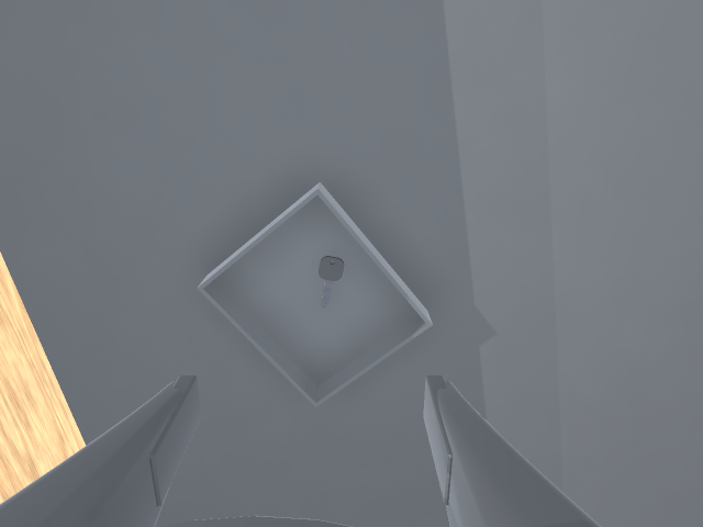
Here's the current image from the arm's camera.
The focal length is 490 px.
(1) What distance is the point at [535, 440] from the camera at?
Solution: ~19.1 inches
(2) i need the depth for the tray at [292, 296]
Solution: ~16.9 inches
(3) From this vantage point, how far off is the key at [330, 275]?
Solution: ~16.5 inches
